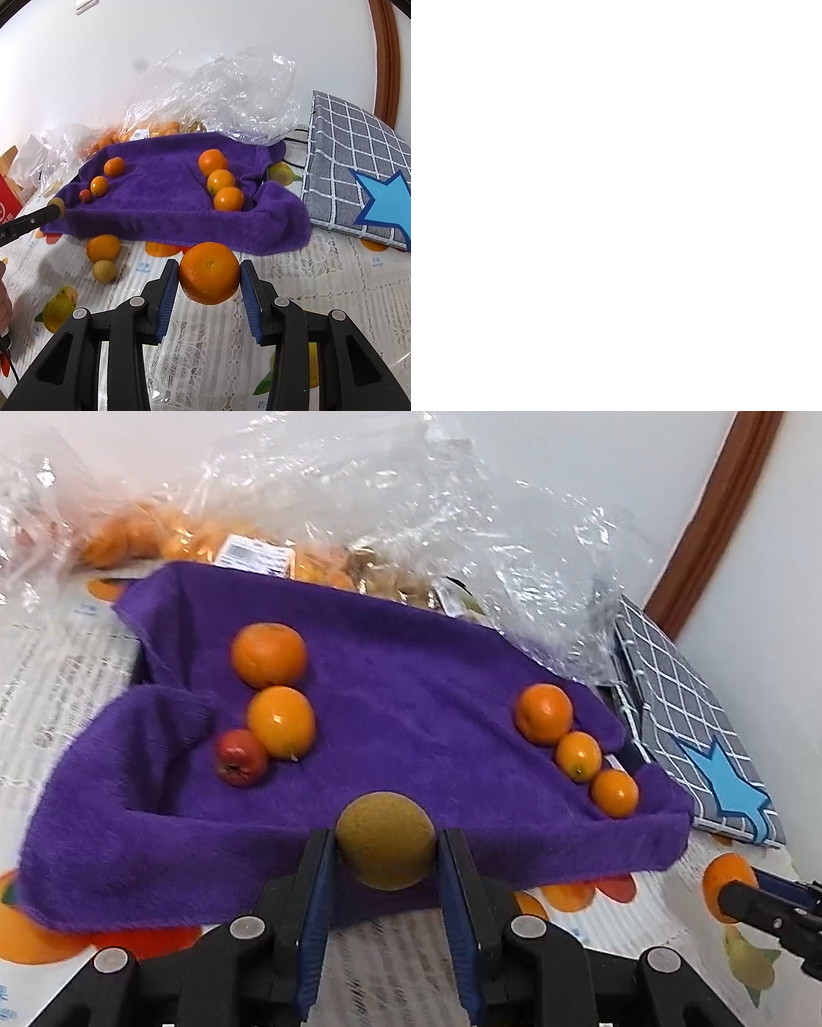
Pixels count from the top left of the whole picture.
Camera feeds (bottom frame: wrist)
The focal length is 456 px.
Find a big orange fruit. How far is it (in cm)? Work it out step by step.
Pixel: (269, 654)
Opposite edges: (231, 660), (306, 650)
Size in pixels = √((306 - 231)² + (660 - 650)²) = 76 px
True size ≈ 4.1 cm
Distance from the camera = focal length · true size / size in pixels = 456 · 4.1 / 76 = 24.6 cm
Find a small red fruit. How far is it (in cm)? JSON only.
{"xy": [239, 758], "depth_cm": 17.9}
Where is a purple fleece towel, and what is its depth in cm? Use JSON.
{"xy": [393, 693], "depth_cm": 29.5}
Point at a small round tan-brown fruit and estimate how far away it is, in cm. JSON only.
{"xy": [386, 839], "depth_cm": 11.5}
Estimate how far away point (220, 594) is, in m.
0.271
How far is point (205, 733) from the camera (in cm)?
19.8
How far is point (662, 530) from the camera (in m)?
0.577
